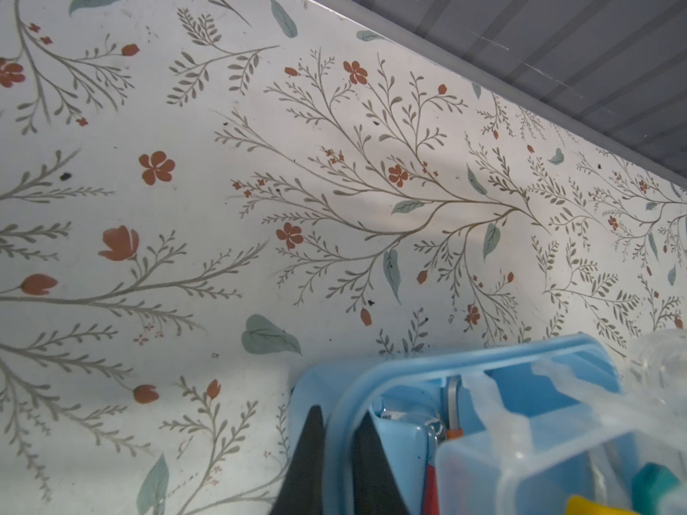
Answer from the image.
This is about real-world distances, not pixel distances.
### what is distance between the spot at pixel x=87, y=413 and the spot at pixel x=26, y=412
Round it.
2 cm

### what is distance between the spot at pixel x=497, y=64 and the spot at pixel x=417, y=163
Round it.
17 cm

### what is distance between the spot at pixel x=576, y=66 and the spot at pixel x=170, y=477
Round it.
44 cm

